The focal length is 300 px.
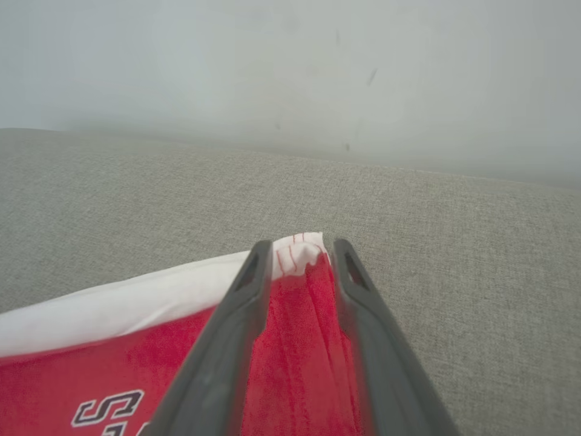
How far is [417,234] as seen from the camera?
0.16m

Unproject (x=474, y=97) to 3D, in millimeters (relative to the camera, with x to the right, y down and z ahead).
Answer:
(180, -118, 286)

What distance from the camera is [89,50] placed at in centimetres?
42.0

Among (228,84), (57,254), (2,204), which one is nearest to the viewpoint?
(57,254)

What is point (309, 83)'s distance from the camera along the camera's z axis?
34.3 cm

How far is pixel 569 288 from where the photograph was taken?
0.12 meters

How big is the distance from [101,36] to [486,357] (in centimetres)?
51.1

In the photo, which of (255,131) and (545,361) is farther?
(255,131)

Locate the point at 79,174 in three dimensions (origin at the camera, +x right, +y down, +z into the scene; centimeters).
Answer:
(-17.5, -3.6, 26.1)

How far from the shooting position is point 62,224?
0.22 m

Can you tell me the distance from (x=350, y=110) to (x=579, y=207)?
9.57 inches

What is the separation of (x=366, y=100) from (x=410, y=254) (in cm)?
23.4

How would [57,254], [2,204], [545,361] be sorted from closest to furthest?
[545,361], [57,254], [2,204]

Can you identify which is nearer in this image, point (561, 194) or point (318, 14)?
point (561, 194)

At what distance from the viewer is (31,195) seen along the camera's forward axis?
0.827ft

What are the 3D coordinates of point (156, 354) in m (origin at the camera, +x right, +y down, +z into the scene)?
(-0.063, 0.064, 0.139)

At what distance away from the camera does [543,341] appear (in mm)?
111

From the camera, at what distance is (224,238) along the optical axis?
18.3 centimetres

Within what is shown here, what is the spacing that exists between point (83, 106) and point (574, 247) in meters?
0.63

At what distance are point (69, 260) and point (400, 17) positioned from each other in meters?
0.32

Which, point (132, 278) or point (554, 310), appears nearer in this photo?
point (554, 310)

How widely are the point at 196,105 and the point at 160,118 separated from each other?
82mm

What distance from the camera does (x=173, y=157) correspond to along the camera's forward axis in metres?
0.26
